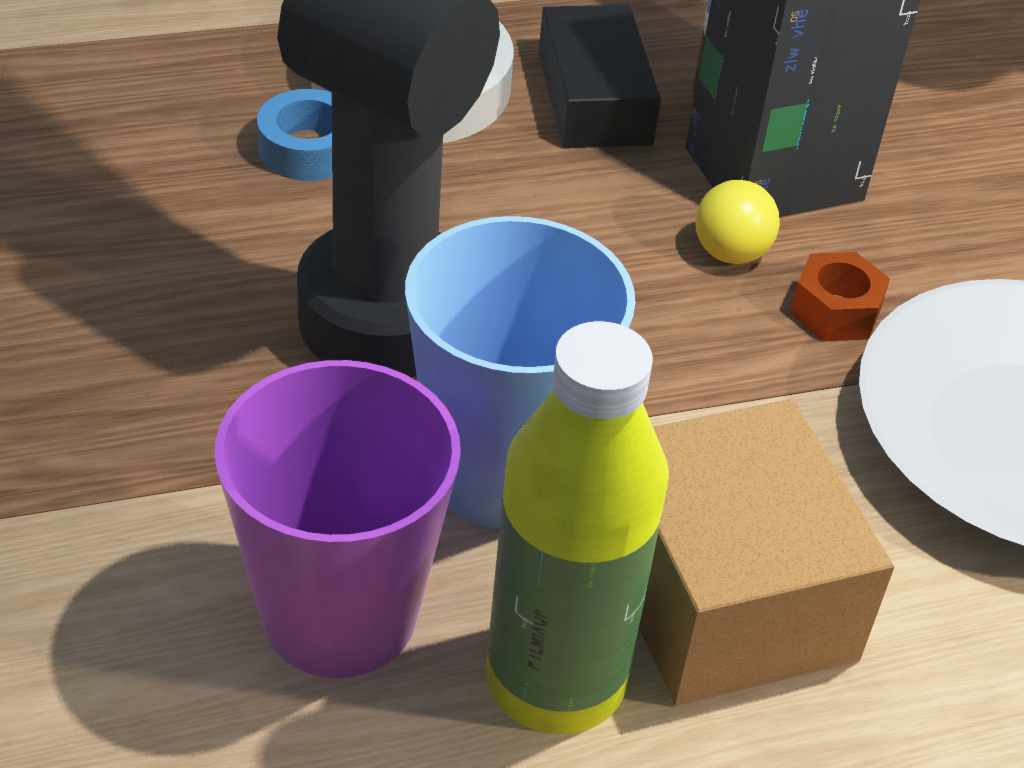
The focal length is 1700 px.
More than 90 centimetres between the camera and the bottle at column 577, row 536? (Y/N) -> N
Please tell me the depth of the point at column 963, row 14 as seen from the camera. Answer in cm. No need to be exact. Don't use digits. -> Ninety-nine centimetres
How far is the bottle at column 577, row 536 located from the cup at column 504, row 320 in cm? No need to be exact. Don't use digits. -> Seventeen centimetres
Could you tell me how far apart the point at column 233, row 470 and the box at column 598, row 76 really are in cm? No need to be exact. Don't use digits. -> Thirty-six centimetres
Pick the farther one: the box at column 598, row 76 or the cup at column 504, row 320. -> The box
The point at column 645, row 500 and the point at column 895, row 588: how much farther off is the second one in cm? No need to be exact. Don't use digits. -> Fourteen centimetres
If I'm looking through this camera, how far away is the point at column 386, row 341 in cm? No need to be exact. Don't use digits. -> Seventy-three centimetres
